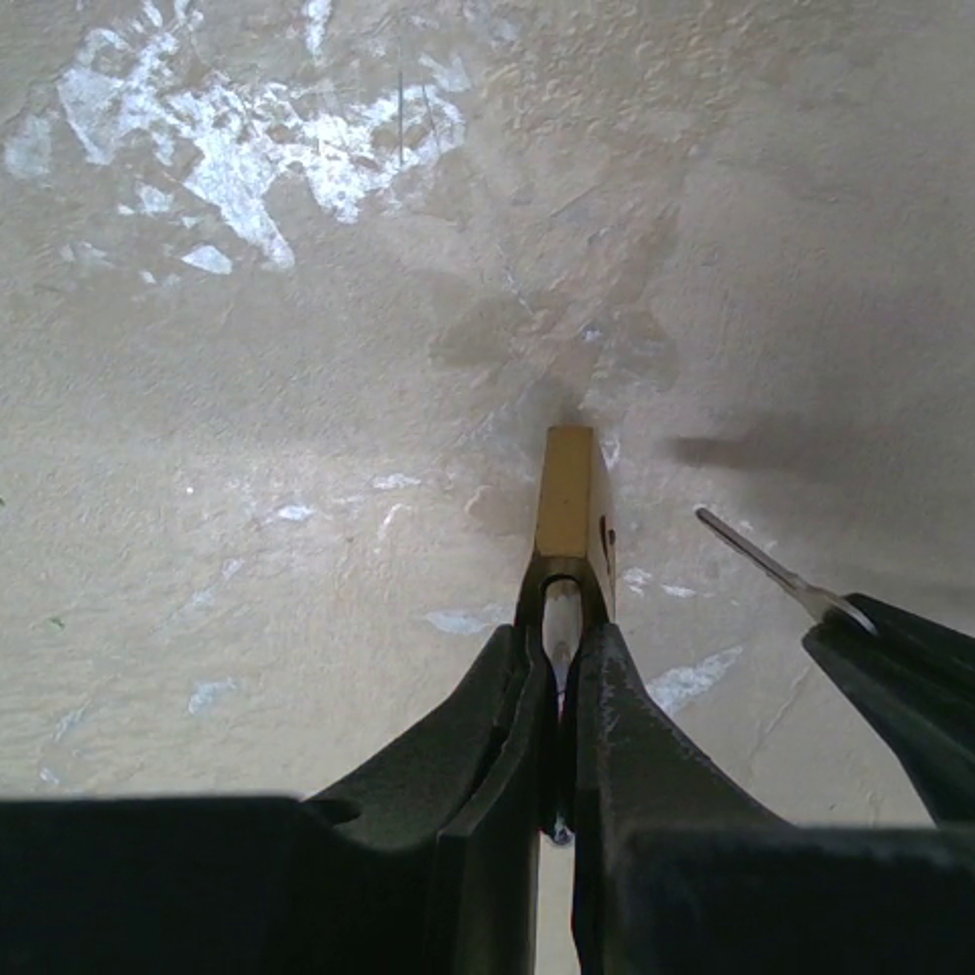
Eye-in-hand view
the thin silver key sideways correction: 50 mm right.
the thin silver key distance from viewpoint: 169 mm.
